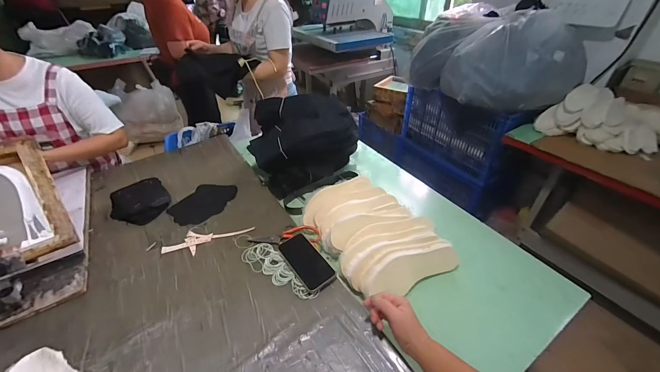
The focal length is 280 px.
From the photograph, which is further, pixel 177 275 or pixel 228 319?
pixel 177 275

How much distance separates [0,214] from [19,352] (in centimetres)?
30.6

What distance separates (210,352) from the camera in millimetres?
548

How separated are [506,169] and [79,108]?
6.426ft

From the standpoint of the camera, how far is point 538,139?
127.3 centimetres

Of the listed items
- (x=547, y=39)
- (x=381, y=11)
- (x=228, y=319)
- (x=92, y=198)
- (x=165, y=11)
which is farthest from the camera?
(x=381, y=11)

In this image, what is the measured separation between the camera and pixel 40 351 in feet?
1.769

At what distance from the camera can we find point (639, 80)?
1.386 meters

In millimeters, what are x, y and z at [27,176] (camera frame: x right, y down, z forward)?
(-705, -23, 657)

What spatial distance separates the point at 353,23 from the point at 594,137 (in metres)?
1.736

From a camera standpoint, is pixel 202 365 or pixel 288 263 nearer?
pixel 202 365

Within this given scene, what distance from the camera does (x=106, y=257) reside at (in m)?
0.737

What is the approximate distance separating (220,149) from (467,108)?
3.849 feet

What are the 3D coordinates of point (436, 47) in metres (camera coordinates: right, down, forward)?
(0.565, -0.738, 1.498)

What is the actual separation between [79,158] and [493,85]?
5.483ft

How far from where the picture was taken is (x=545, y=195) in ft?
4.743

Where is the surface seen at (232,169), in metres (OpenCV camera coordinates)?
(-0.346, -0.058, 1.002)

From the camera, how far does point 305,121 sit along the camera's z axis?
91.0 centimetres

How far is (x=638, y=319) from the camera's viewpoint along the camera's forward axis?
3.863 ft

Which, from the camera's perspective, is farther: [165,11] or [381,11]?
[381,11]

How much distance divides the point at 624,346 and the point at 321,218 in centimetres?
136.5

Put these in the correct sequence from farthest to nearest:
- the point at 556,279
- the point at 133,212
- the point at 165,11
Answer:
the point at 165,11 → the point at 133,212 → the point at 556,279

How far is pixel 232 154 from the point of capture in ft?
3.542
